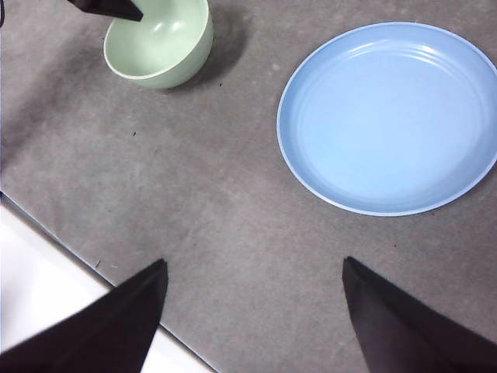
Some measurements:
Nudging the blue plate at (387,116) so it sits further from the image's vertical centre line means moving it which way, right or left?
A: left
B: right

B: right

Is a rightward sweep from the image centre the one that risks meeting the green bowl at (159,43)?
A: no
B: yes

A: no

